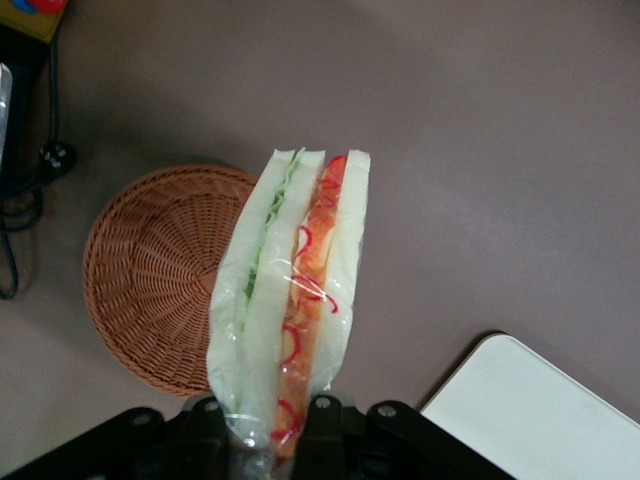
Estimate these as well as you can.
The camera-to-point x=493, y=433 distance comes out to 54cm.
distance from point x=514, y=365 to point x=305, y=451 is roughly 52cm
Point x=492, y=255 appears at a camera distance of 49cm.
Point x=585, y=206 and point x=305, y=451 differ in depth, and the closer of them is point x=305, y=451.
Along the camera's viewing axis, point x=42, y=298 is 52cm out.
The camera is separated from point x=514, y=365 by 52cm.
